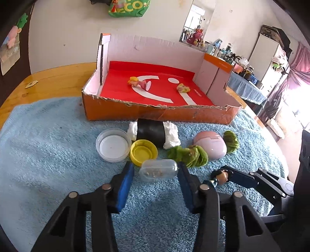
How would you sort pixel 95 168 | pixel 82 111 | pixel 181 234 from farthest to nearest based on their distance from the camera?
pixel 82 111 > pixel 95 168 > pixel 181 234

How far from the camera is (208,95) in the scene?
0.965 feet

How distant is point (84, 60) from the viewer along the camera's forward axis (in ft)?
3.117

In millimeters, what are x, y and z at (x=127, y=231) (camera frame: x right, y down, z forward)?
(-26, 89, 80)

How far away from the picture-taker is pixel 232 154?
17.2 cm

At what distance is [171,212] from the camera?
0.330ft

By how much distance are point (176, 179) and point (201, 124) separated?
0.356 feet

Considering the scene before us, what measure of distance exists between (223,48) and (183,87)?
1545mm

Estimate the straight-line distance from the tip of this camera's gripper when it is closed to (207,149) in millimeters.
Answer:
69

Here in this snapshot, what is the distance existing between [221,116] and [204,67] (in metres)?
0.196

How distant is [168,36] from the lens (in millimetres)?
989

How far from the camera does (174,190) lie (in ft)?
0.386

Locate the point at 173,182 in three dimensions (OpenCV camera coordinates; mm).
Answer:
(20, 54, 125)

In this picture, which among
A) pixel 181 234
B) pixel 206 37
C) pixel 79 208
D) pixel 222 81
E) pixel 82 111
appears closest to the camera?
pixel 79 208

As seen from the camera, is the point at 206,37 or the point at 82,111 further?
the point at 206,37

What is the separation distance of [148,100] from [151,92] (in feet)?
0.106

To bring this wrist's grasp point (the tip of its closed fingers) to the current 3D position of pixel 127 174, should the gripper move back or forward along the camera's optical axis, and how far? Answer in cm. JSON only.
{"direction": "back", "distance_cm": 3.7}

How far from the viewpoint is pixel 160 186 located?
4.65 inches

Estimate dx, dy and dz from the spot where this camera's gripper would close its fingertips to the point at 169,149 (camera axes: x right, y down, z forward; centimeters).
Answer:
(1.7, -1.6, 0.7)

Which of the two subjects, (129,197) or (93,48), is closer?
(129,197)

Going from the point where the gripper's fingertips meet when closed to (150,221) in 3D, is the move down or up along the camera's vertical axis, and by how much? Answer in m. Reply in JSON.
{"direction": "down", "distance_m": 0.048}

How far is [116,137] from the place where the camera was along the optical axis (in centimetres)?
14.3

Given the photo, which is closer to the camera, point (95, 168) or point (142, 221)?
point (142, 221)

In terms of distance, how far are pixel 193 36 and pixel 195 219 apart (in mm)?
1586

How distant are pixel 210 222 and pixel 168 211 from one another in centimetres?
6.7

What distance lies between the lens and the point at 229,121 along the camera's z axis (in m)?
0.222

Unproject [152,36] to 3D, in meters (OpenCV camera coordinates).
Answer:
(-0.026, -1.048, 0.959)
